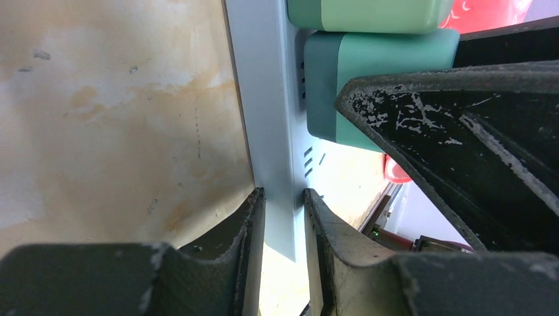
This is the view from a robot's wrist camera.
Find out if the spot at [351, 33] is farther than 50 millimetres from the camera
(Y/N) Y
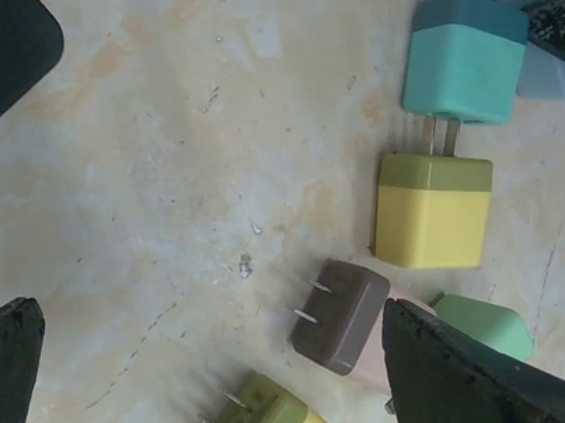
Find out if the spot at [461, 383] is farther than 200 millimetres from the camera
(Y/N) N
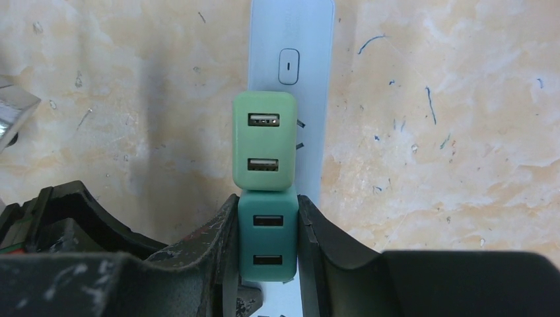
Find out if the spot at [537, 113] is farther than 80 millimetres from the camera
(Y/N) Y
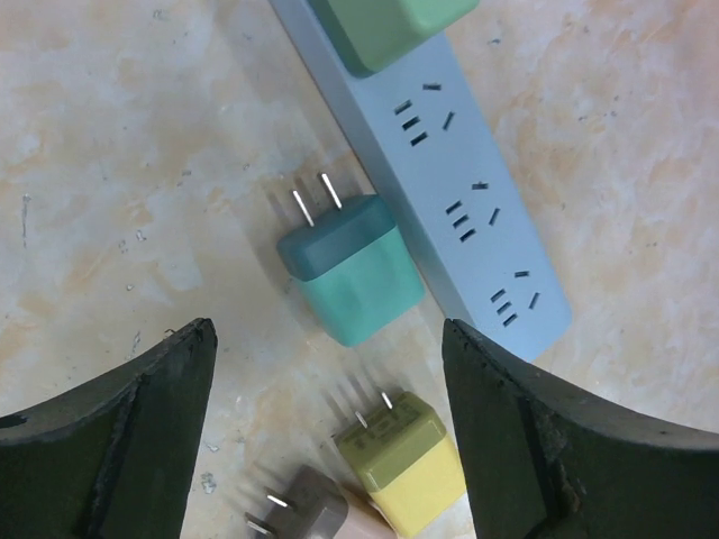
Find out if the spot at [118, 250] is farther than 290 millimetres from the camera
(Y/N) N
